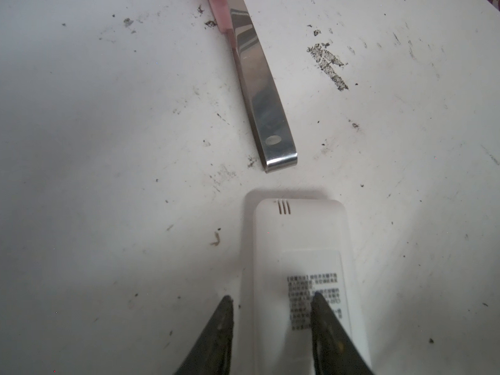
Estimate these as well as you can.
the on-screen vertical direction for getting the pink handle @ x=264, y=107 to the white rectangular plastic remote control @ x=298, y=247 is down
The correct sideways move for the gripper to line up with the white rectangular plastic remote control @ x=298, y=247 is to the right.
